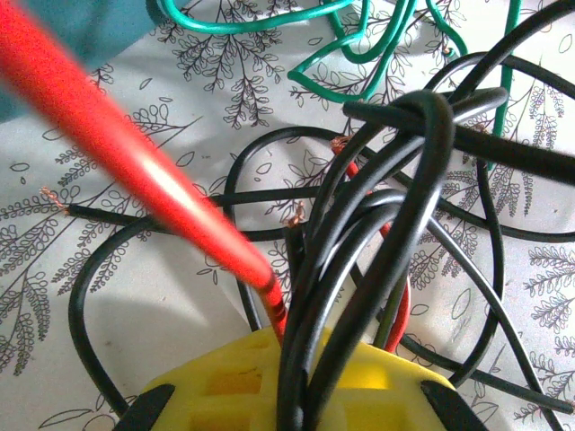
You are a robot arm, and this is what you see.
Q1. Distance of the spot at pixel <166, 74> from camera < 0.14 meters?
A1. yes

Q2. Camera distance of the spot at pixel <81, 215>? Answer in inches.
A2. about 3.8 inches

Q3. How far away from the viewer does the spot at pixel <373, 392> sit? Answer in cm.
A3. about 6.0 centimeters

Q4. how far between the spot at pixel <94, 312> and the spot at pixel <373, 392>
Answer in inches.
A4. about 2.9 inches

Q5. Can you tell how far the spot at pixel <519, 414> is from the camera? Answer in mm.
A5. about 107 millimeters

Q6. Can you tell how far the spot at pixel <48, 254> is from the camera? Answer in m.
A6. about 0.093 meters

